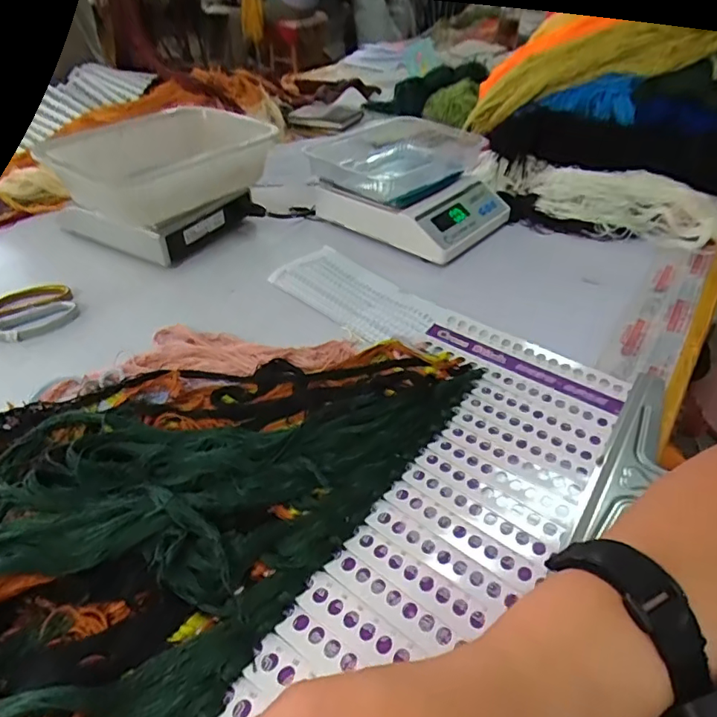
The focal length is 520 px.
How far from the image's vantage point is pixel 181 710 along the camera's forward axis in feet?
0.99

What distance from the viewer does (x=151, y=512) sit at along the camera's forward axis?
0.37m

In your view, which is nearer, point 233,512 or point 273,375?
point 233,512

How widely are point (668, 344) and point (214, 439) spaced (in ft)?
1.70

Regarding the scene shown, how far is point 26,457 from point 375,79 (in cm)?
161.6

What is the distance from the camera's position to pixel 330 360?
543 mm

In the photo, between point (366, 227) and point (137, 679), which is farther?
point (366, 227)

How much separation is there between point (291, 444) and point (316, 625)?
139mm

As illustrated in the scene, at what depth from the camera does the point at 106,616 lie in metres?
0.34

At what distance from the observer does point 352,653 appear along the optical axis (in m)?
0.34

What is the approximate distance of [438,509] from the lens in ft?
1.37

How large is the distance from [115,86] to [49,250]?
0.43 metres

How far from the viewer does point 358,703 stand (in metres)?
0.16

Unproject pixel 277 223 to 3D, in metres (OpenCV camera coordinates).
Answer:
(-0.125, -0.207, 0.796)

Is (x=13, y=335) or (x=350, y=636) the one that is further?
(x=13, y=335)

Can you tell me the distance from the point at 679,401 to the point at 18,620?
0.59 metres

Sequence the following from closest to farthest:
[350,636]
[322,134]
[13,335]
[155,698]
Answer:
1. [155,698]
2. [350,636]
3. [13,335]
4. [322,134]

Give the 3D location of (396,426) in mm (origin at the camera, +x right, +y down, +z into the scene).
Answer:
(34, 61, 466)

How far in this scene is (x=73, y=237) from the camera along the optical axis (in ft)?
2.57

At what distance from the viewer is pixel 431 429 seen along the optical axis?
0.48 meters

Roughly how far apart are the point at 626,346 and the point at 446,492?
1.017 feet

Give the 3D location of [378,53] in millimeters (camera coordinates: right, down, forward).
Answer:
(60, -925, 1580)

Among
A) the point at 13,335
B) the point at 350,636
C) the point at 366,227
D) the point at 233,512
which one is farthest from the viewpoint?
the point at 366,227
